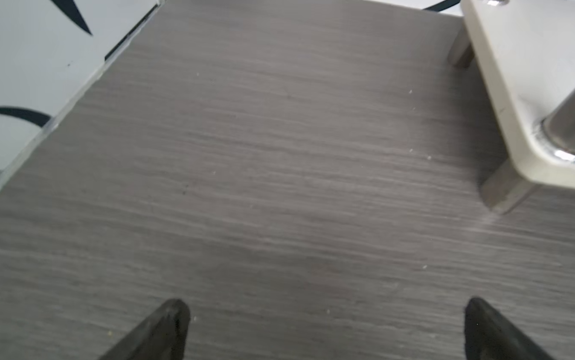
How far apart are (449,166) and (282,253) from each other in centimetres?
14.6

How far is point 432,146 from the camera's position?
226 millimetres

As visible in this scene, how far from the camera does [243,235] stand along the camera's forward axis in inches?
7.31

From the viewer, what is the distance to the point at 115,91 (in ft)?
0.83

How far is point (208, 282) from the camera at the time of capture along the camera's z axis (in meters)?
0.17

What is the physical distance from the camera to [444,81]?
271 mm

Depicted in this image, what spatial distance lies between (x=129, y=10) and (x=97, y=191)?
281mm

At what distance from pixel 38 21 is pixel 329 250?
320 mm

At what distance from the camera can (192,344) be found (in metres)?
0.15

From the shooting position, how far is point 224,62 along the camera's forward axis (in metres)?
0.28

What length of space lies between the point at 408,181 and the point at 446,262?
58 mm

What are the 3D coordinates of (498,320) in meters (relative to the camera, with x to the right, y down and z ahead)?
(0.055, 0.034, 0.072)

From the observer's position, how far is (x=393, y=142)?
0.23 metres

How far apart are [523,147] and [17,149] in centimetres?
39.9

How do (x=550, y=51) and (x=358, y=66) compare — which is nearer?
(x=550, y=51)

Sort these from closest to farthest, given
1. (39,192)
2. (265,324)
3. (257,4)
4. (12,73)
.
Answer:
1. (265,324)
2. (39,192)
3. (12,73)
4. (257,4)

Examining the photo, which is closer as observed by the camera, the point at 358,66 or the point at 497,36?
the point at 497,36

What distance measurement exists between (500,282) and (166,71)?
11.93 inches

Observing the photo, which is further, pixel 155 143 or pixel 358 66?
pixel 358 66

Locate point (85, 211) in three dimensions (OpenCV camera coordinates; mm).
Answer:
(-124, 17, 195)

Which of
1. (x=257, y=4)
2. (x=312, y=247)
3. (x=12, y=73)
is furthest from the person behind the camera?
(x=257, y=4)

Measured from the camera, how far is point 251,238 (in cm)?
18.4

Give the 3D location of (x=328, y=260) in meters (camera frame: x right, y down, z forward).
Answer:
(0.026, 0.045, 0.177)
